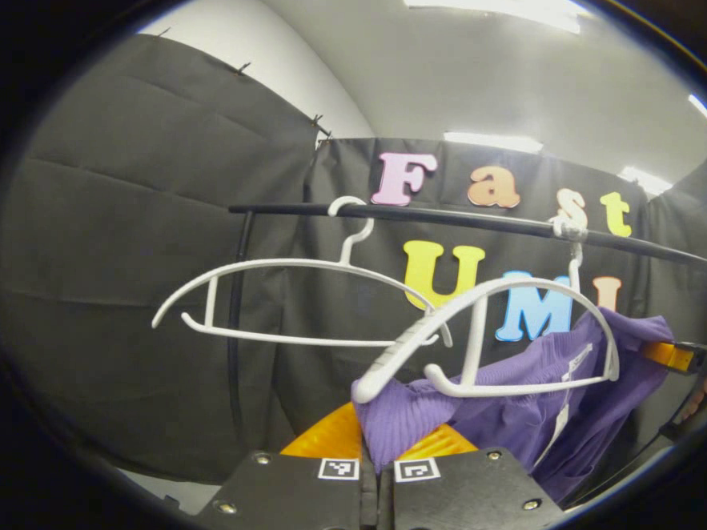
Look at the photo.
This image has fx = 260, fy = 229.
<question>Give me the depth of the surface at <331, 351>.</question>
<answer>36.1 inches</answer>
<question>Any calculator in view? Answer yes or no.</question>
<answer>No</answer>
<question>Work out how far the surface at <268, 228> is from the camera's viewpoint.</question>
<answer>39.9 inches</answer>
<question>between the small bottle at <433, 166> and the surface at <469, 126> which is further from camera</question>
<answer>I can't tell, because I don't see any small bottle.</answer>
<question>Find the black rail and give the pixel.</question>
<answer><467, 220></answer>
